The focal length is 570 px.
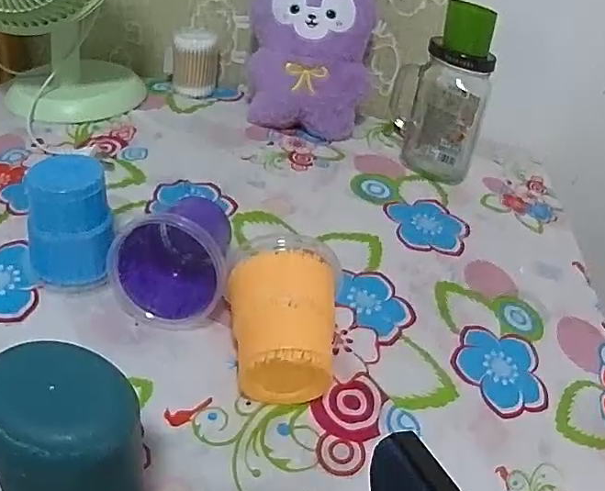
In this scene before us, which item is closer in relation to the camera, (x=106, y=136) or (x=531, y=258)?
(x=531, y=258)

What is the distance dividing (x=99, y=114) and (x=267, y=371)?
0.424 metres

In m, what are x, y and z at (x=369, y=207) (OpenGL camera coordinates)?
(0.064, 0.035, -0.531)

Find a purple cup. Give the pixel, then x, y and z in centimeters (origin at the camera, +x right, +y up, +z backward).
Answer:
[168,264], at (-9.5, -1.4, -39.5)

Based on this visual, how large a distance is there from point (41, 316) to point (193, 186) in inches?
8.11

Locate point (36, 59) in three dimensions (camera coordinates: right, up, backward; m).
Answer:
(-0.367, 0.276, -0.717)

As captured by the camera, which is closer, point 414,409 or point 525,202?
point 414,409

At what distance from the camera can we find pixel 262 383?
311mm

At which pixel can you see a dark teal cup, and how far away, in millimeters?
[61, 448], 166 millimeters

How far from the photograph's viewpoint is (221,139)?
1.964 ft

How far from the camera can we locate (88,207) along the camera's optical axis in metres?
0.346

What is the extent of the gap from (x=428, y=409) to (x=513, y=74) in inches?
19.41

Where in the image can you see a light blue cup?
(66, 222)

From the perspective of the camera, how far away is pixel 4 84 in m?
0.652

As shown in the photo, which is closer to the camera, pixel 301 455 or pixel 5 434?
pixel 5 434

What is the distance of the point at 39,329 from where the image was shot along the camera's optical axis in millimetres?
337

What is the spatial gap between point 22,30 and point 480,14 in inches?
18.39

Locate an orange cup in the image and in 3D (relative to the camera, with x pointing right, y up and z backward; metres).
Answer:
(283, 324), at (-0.010, -0.043, -0.309)

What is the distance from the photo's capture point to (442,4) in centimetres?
63.4

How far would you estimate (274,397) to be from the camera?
0.324 m

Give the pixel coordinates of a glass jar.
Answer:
(446, 107)

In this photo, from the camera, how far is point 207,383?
33.2 centimetres

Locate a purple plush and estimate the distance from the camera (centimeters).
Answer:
(309, 36), 58.2 centimeters
